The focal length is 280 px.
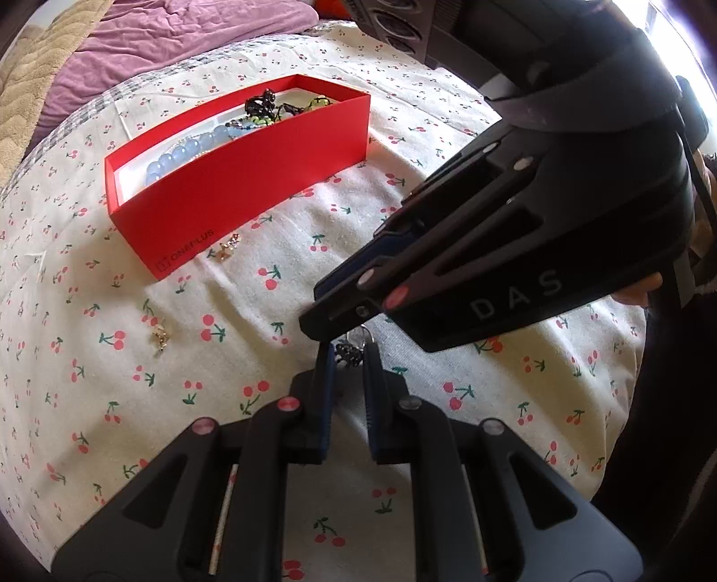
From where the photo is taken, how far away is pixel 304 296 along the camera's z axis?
14.4 cm

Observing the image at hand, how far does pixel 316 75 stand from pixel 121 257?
1.046 feet

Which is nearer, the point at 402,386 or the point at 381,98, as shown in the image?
the point at 402,386

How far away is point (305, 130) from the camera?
0.486 feet

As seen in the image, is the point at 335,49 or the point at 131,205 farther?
the point at 335,49

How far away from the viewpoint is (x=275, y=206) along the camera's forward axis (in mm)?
174

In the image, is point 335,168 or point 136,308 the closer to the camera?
point 136,308

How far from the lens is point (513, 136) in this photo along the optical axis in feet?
0.254

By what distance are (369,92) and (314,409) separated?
1.129 feet

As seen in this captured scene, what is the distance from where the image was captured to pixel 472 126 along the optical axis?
0.254 metres

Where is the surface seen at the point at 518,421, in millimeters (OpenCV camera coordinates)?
(87, 71, 107)

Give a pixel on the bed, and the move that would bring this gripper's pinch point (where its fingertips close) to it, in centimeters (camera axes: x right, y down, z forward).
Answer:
(135,403), offset (-10.7, 2.7, -3.1)

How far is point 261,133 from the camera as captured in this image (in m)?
0.129

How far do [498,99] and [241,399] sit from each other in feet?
0.521

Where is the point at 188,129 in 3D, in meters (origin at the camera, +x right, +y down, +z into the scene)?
(-0.120, -0.117, 0.162)

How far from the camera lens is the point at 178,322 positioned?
128mm

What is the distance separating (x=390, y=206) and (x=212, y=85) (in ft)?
1.075

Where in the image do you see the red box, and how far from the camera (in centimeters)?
[251, 179], 14.7 centimeters

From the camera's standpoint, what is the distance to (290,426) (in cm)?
7.2
